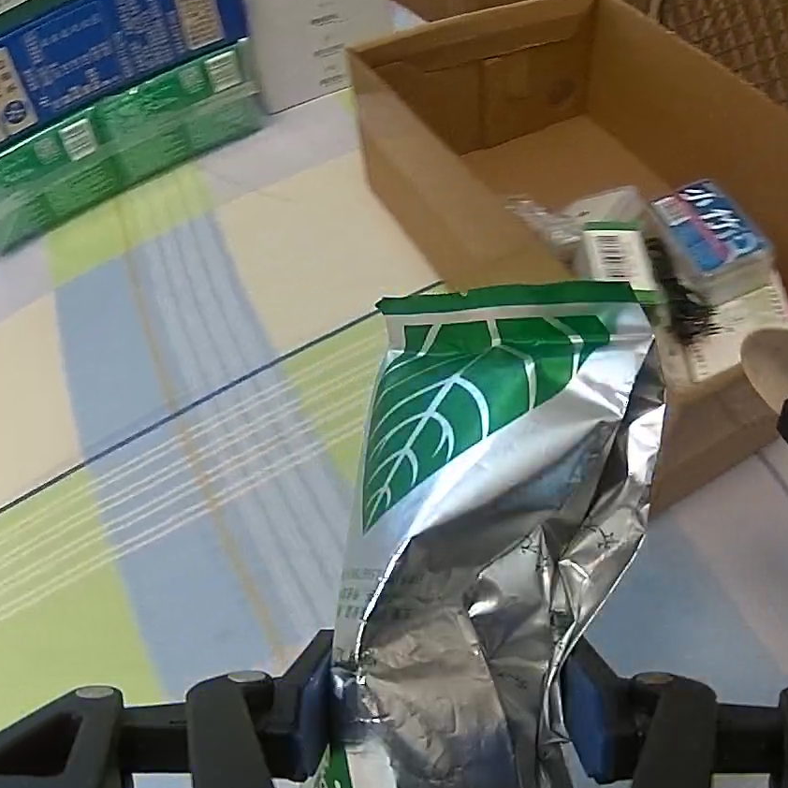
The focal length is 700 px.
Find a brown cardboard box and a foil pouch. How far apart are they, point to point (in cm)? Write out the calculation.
Brown cardboard box: at (559, 98), depth ≈ 51.6 cm
Foil pouch: at (517, 411), depth ≈ 12.6 cm
Difference across the image ≈ 31.3 cm
Depth difference = 51.6 - 12.6 = 39.0 cm
Straight-line distance = √(difference across the image² + depth difference²) = √(31.3² + 39.0²) = 50.0 cm
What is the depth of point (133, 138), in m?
0.49
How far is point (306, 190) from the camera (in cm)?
51.7
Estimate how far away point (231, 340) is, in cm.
44.9
